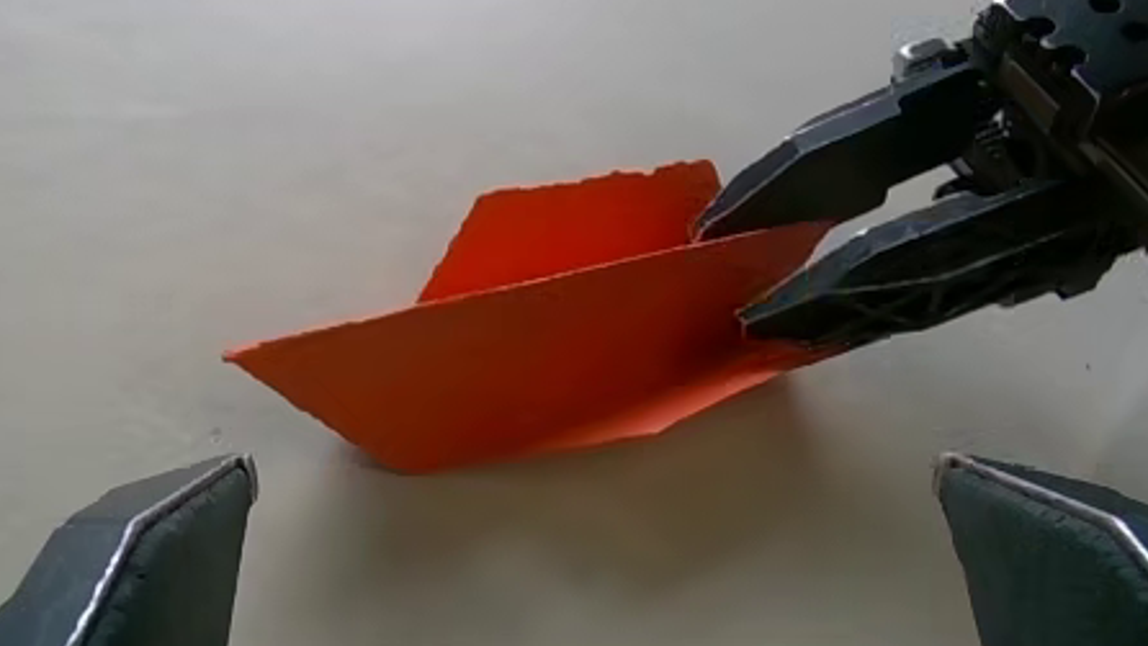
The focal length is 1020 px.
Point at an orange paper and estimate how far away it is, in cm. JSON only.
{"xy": [575, 323], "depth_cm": 19.3}
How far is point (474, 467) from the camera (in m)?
0.207
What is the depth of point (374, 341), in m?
0.170
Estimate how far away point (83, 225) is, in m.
0.217
